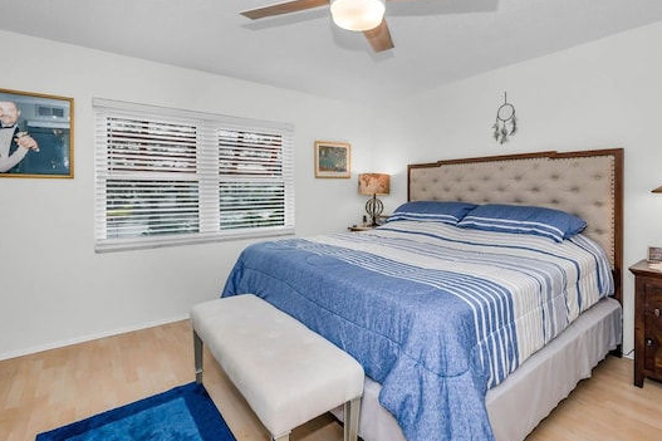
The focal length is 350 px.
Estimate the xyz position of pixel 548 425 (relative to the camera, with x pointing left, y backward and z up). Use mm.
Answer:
(-1106, -1735, -1041)

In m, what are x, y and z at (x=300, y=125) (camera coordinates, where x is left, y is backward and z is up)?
(0.33, -3.95, 1.05)

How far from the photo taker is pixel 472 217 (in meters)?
2.81

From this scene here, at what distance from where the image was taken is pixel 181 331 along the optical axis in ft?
10.0

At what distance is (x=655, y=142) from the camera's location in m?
2.29

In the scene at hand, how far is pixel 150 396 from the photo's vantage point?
82.1 inches

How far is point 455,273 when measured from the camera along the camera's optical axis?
5.55 feet

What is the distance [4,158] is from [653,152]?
14.6 ft

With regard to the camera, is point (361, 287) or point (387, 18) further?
point (387, 18)

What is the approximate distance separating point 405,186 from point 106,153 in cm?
294

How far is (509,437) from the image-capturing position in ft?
4.68

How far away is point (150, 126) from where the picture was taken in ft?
10.3

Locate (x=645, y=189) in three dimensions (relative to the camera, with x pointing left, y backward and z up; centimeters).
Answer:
(-216, -235, 21)

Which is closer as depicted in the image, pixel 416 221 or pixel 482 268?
pixel 482 268

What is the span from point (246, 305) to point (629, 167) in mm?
2747

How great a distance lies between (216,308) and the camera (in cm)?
203

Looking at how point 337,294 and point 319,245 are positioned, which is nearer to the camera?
point 337,294

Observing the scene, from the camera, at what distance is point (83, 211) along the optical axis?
9.37 ft

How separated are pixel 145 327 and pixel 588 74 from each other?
4.11 meters

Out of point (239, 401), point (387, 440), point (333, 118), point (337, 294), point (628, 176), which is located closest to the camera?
point (387, 440)

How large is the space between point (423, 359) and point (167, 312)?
273cm

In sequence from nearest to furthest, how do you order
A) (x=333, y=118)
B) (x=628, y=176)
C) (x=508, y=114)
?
(x=628, y=176)
(x=508, y=114)
(x=333, y=118)

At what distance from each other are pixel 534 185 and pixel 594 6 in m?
1.26
